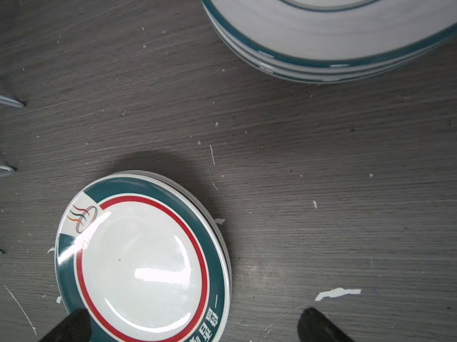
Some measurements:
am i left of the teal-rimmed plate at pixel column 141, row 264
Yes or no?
No.
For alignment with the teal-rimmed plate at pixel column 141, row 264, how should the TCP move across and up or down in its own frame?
Left 5.4 centimetres / down 5.7 centimetres.
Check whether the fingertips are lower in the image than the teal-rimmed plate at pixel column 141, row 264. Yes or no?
Yes.
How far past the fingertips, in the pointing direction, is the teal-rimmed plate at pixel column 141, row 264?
Roughly 9.1 centimetres.
